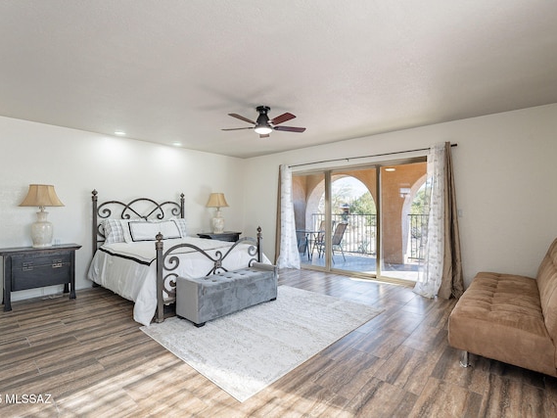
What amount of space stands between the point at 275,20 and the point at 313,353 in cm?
266

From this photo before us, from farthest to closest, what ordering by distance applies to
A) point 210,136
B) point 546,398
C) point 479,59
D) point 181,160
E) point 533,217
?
point 181,160
point 210,136
point 533,217
point 479,59
point 546,398

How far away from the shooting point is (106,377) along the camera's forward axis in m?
2.25

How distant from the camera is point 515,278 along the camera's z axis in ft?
11.5

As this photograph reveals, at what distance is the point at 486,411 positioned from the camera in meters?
1.88

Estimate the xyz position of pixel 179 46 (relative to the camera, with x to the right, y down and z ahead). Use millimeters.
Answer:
(-772, -1269, 2308)

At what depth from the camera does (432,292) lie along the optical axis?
14.1 feet

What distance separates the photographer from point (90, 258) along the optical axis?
4830 mm

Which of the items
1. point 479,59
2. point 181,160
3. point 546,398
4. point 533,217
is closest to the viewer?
point 546,398

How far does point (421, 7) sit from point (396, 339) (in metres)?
2.79

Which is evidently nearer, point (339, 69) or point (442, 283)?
point (339, 69)

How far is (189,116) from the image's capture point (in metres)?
4.00

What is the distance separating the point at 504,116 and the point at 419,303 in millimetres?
2768

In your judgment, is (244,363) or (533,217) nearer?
(244,363)

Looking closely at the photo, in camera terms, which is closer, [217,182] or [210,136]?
[210,136]

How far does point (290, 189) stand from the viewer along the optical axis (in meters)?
6.38

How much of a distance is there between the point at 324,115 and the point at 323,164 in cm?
202

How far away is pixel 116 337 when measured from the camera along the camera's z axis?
2.96 meters

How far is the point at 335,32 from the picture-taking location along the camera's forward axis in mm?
2130

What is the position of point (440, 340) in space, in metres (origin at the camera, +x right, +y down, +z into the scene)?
(1.58, 1.29, 2.89)

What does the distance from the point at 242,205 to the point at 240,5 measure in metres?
5.71

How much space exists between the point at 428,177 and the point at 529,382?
2932mm

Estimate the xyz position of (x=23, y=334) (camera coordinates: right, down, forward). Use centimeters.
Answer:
(-261, 128, 303)
